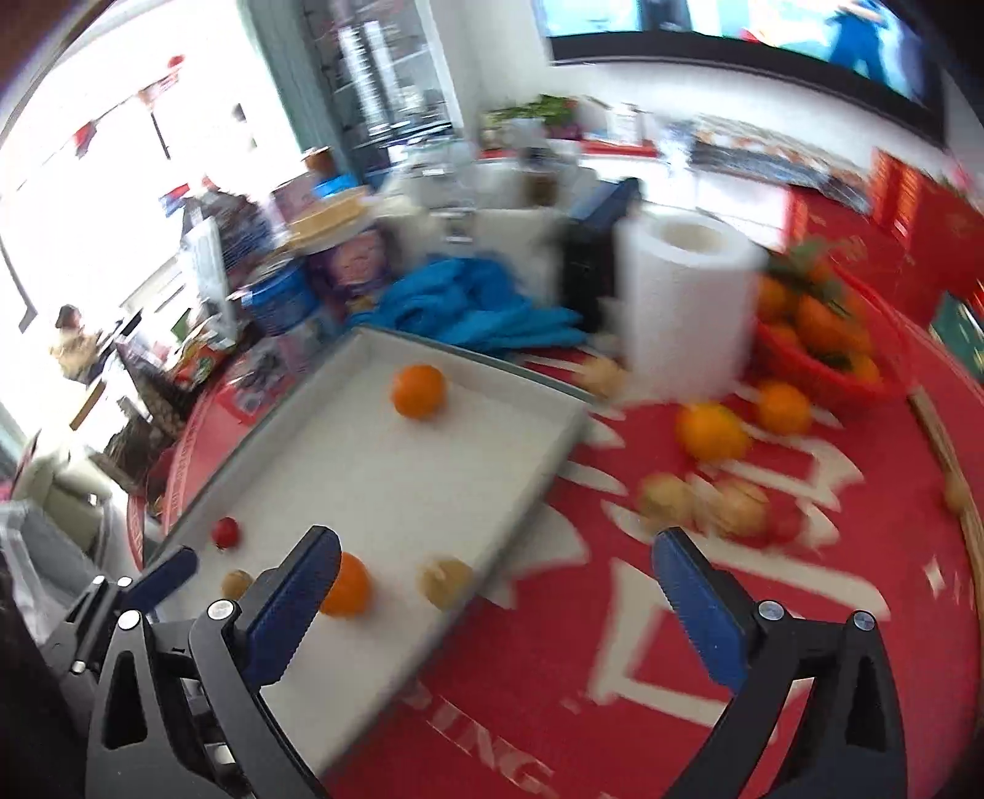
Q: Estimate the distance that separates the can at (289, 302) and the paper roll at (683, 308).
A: Straight line: 0.27 meters.
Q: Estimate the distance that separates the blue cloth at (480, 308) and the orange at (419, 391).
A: Straight line: 0.09 meters.
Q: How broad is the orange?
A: 0.04 meters or so.
